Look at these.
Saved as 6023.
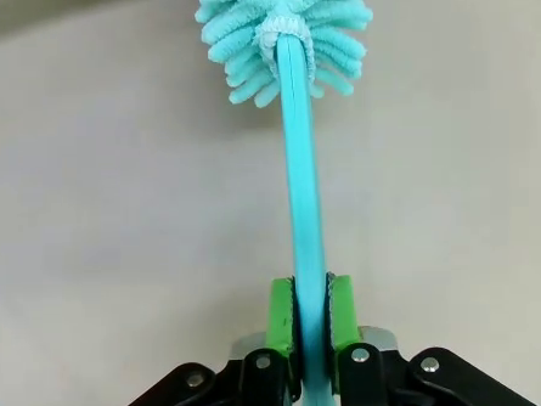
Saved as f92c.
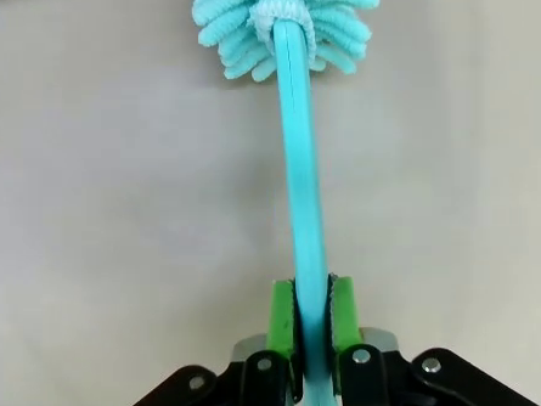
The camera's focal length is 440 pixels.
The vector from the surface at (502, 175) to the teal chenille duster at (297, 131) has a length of 15.0 cm.
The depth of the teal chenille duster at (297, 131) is 14.2 cm.
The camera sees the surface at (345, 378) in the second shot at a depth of 9.6 cm.
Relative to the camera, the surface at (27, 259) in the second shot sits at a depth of 22.0 cm.
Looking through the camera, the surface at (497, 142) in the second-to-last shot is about 30.5 cm away.
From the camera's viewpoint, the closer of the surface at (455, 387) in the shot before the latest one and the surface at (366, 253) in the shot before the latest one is the surface at (455, 387) in the shot before the latest one.
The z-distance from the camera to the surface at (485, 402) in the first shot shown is 8.5 cm.
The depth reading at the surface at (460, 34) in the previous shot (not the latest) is 30.7 cm.
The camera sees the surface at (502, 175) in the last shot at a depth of 22.8 cm.
